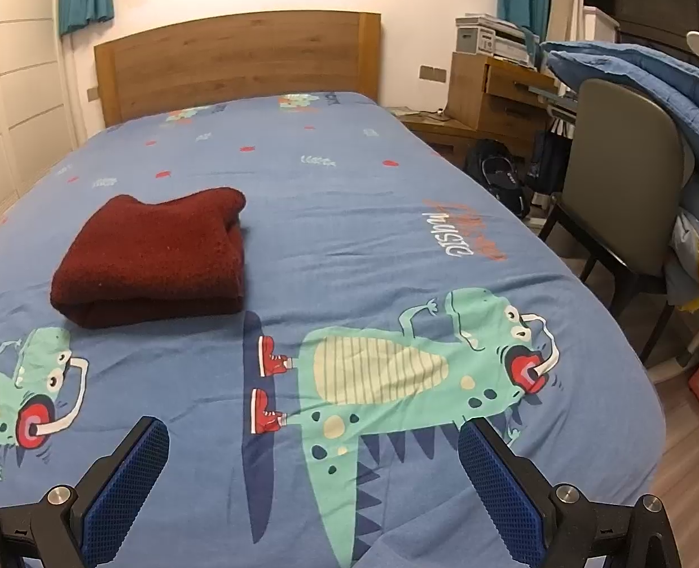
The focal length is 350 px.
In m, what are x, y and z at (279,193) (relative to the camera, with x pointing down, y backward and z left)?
(-0.174, -0.644, 0.130)

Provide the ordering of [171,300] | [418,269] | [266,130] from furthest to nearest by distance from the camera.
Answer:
[266,130]
[418,269]
[171,300]

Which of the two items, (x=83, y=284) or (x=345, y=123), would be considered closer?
(x=83, y=284)

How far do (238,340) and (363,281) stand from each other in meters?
0.174

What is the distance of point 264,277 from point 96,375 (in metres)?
0.240

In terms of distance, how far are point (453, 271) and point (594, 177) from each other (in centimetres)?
64.8

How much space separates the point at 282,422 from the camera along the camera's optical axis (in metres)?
0.286

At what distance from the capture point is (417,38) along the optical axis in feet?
5.398

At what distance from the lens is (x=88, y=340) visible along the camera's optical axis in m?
0.330

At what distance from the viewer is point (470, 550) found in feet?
0.656

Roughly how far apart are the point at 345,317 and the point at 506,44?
1.922 metres

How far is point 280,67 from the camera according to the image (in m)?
1.600

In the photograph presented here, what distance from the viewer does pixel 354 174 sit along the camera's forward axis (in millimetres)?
753

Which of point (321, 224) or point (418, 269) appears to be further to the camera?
point (321, 224)

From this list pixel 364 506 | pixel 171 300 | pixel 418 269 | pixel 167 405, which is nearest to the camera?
pixel 364 506

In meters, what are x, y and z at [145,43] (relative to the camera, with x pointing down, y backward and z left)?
(-1.349, -1.318, 1.041)

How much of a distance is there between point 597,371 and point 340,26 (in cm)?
194.0

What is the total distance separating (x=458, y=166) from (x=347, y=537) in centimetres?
188.3

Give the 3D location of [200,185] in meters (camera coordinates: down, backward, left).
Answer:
(-0.217, -0.677, 0.311)

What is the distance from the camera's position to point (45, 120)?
116.5 cm

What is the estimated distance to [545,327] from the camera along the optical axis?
1.315 feet

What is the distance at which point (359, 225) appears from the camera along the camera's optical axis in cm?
56.3

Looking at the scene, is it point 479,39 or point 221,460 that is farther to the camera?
point 479,39
